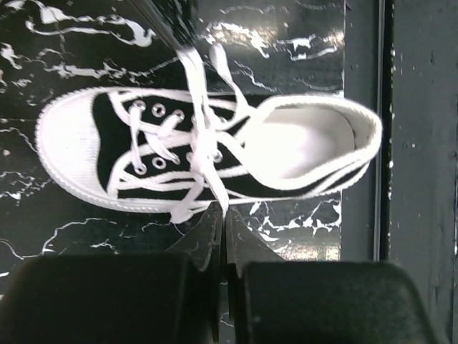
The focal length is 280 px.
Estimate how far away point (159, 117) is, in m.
0.183
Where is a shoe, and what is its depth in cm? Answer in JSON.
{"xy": [126, 148], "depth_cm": 19.4}
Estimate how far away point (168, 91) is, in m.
0.186
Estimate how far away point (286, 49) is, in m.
0.245
